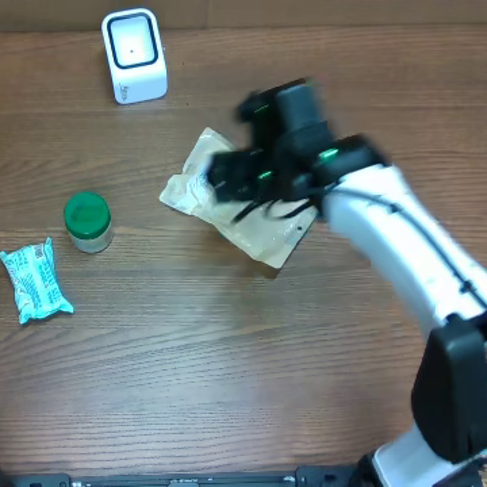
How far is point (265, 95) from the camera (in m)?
0.66
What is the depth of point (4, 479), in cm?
72.6
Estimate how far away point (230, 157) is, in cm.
75.0
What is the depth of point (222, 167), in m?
0.77
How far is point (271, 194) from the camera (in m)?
0.74
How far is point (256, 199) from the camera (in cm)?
76.1
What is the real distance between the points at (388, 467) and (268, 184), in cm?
33.4
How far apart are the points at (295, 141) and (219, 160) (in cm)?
14.2
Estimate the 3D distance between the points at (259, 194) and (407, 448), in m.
0.33
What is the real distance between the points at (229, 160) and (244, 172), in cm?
2.3
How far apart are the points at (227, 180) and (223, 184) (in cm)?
0.7
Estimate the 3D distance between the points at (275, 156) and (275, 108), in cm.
6.8
